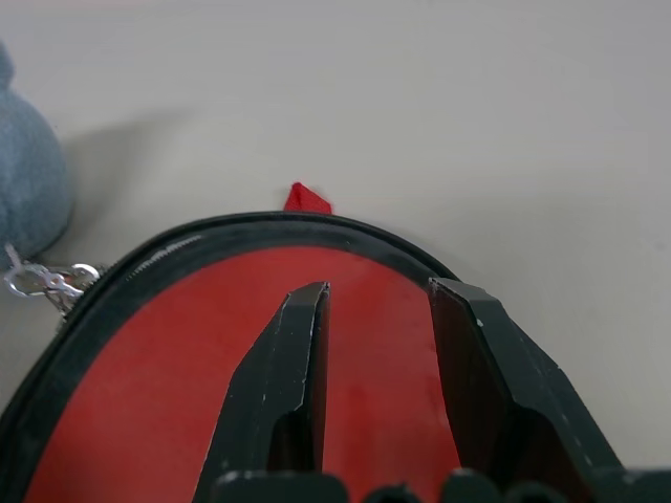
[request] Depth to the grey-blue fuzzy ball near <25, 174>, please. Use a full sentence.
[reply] The depth of the grey-blue fuzzy ball near <25, 174> is 160 millimeters.
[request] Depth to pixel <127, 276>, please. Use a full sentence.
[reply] The depth of pixel <127, 276> is 152 millimeters.
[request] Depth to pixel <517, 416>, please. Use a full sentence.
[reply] The depth of pixel <517, 416> is 60 millimeters.
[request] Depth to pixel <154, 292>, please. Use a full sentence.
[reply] The depth of pixel <154, 292> is 152 millimeters.
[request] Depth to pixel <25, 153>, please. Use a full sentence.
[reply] The depth of pixel <25, 153> is 159 millimeters.
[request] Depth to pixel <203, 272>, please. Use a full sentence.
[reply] The depth of pixel <203, 272> is 153 millimeters.
